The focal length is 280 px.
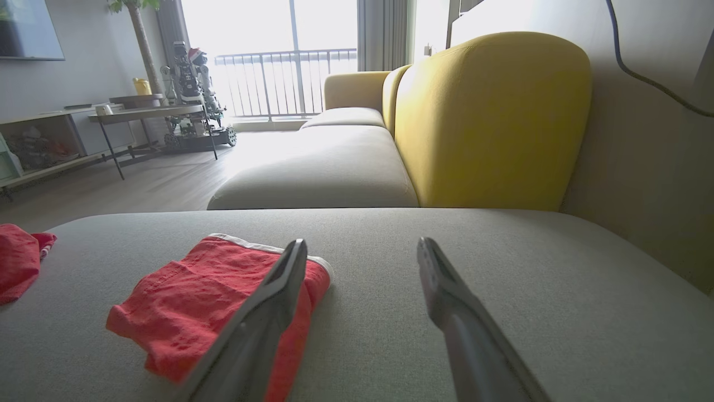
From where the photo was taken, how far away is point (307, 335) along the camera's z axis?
25.5 centimetres

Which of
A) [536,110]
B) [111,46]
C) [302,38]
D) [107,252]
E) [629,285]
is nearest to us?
[629,285]

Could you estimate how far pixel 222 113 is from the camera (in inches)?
118.82

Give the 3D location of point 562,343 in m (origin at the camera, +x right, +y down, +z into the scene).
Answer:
(0.181, 0.106, 0.236)

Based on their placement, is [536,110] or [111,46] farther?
[111,46]

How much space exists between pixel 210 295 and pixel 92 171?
300.7 cm

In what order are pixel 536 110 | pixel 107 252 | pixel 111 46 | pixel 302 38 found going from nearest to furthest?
pixel 107 252 → pixel 536 110 → pixel 111 46 → pixel 302 38

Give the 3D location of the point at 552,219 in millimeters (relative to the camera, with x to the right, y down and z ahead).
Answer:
(347, -8, 483)

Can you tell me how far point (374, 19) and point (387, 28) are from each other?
0.593 feet

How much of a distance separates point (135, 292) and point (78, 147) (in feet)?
8.89

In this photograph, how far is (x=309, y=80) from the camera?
3.71 metres

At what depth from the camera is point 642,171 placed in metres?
0.44

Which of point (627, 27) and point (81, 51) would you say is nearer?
point (627, 27)

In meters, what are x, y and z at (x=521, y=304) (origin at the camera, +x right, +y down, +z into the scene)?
(0.168, 0.083, 0.279)

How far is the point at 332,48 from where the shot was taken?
139.12 inches

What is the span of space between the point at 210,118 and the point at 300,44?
5.264 ft

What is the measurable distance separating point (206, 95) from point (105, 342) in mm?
3116

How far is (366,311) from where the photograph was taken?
27.8 cm

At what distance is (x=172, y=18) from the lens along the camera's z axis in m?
3.21

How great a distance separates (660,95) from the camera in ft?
1.31

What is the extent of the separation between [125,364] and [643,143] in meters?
0.76

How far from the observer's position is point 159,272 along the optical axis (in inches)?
9.84

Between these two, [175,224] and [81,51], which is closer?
[175,224]
